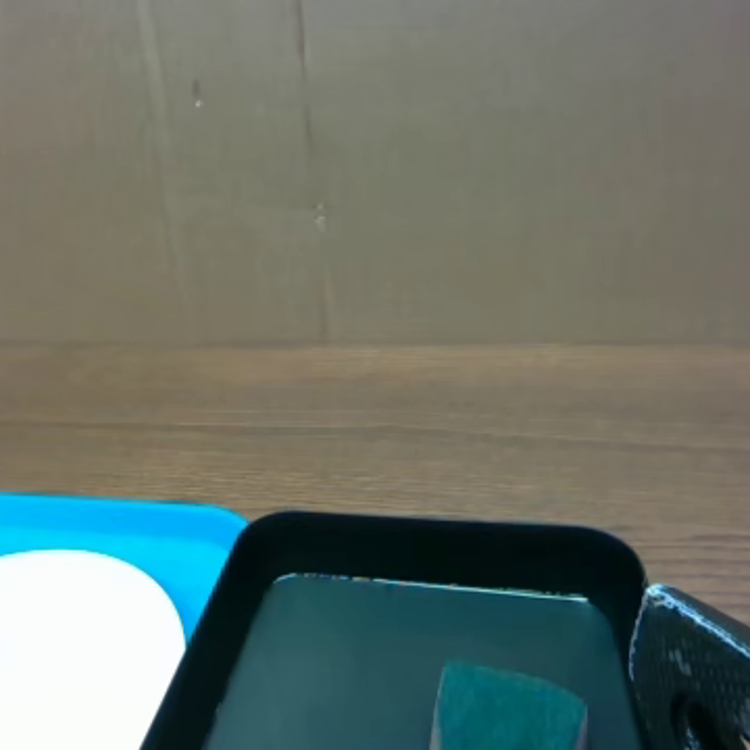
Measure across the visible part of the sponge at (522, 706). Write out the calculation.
Physical span ≈ 5.5 cm
Opposite edges: (436, 706), (584, 706)
Span in pixels = 584 - 436 = 148 px
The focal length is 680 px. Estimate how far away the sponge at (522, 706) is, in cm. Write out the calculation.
Distance from the camera = focal length * physical span / span in pixels = 680 * 5.5 / 148 = 25.3 cm
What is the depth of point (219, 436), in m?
0.519
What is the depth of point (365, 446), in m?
0.485
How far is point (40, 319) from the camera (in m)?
0.732
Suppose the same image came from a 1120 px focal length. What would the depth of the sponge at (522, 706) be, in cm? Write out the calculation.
Distance from the camera = focal length * physical span / span in pixels = 1120 * 5.5 / 148 = 41.6 cm
